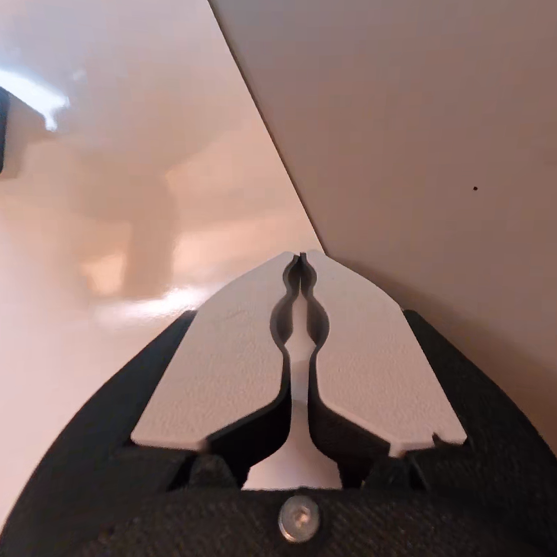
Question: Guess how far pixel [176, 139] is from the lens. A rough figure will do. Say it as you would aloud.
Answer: seventeen centimetres

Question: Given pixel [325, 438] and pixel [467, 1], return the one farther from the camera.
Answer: pixel [467, 1]

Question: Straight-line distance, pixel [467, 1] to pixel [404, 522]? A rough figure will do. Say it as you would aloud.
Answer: nineteen centimetres

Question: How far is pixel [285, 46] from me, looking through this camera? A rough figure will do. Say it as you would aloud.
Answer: sixteen centimetres

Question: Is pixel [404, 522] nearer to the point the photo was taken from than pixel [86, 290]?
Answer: yes

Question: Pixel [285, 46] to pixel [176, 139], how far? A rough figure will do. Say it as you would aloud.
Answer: seven centimetres

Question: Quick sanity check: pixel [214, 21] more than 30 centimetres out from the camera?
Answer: no

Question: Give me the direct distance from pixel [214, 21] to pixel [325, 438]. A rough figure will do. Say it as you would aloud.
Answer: nineteen centimetres

